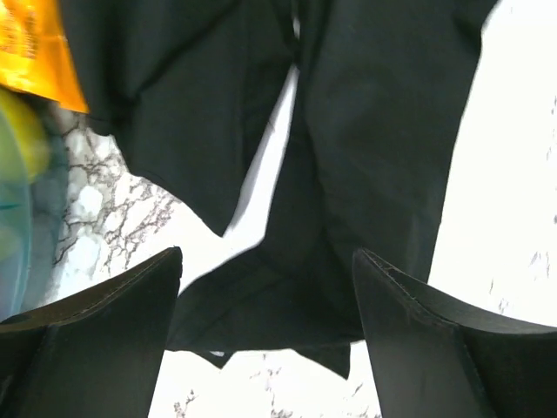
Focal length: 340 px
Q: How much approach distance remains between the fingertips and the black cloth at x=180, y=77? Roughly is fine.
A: 5 in
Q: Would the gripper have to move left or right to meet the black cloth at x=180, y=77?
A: left
